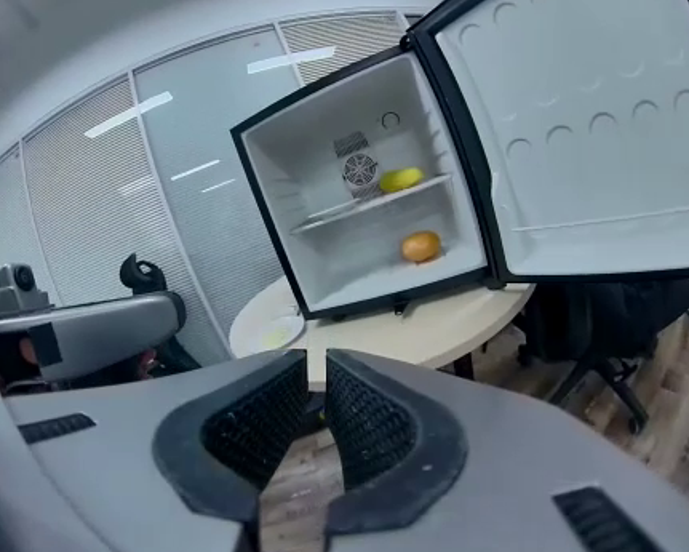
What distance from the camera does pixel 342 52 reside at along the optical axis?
4.222 ft

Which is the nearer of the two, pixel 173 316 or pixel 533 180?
pixel 173 316

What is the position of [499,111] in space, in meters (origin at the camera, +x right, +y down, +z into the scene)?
(0.220, -0.213, 0.257)

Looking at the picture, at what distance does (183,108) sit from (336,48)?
1156mm

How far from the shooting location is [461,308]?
1.383ft

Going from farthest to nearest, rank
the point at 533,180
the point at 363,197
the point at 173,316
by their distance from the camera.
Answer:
the point at 363,197, the point at 533,180, the point at 173,316

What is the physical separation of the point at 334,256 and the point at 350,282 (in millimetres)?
121

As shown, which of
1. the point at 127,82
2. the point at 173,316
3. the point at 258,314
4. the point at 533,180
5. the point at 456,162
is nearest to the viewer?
the point at 173,316

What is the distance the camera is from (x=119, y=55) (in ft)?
2.644

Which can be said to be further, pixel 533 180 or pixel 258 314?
pixel 258 314

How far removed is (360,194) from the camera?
60.0cm

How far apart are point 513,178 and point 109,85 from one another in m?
2.197

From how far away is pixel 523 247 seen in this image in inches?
12.63

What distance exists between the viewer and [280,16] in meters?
1.087

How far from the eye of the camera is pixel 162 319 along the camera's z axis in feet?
0.331

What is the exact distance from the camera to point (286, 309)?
0.665m

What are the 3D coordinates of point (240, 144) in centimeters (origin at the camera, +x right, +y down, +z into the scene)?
(-20.9, -26.4, 41.4)

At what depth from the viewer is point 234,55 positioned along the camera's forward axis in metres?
1.085

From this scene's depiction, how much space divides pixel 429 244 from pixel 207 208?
1.267m

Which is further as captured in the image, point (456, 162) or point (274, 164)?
point (274, 164)

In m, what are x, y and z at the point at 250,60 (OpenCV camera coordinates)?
(-0.596, -1.408, 1.125)

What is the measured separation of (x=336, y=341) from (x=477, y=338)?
9.79 inches

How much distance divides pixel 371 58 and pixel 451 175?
10.00 inches
